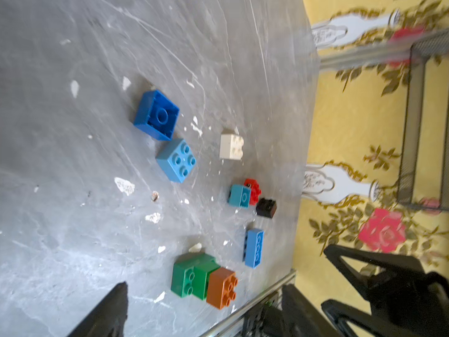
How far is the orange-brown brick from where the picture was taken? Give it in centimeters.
22.7 centimeters
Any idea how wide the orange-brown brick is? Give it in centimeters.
2.9 centimeters
